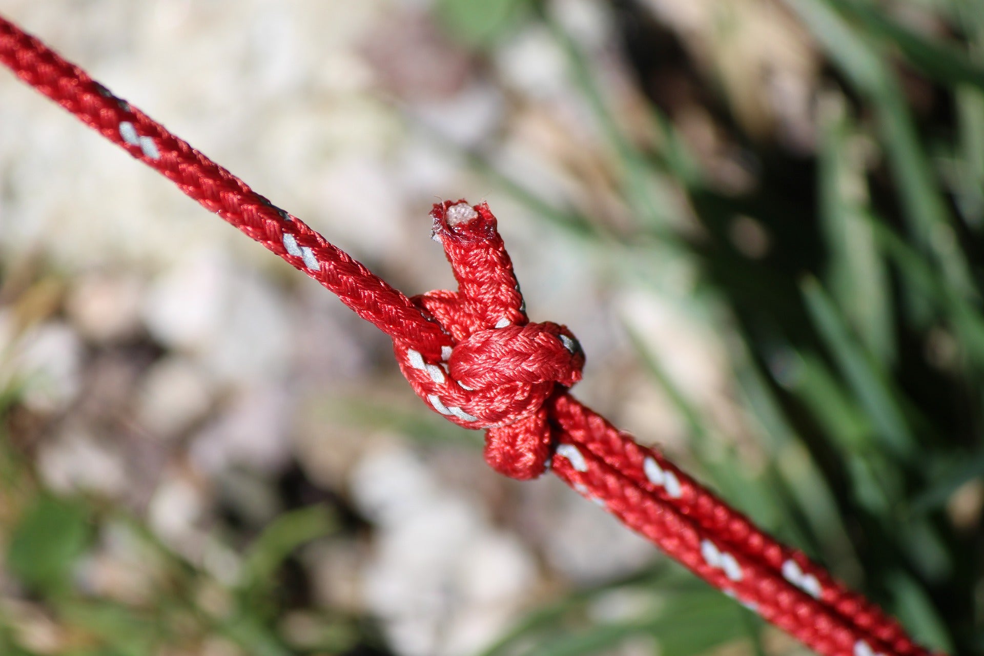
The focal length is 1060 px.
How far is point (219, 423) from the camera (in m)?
0.139
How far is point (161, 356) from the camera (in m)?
0.140
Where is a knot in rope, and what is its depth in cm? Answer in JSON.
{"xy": [490, 348], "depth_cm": 7.6}
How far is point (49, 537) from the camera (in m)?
0.122
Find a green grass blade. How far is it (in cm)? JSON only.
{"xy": [852, 235], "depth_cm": 11.5}
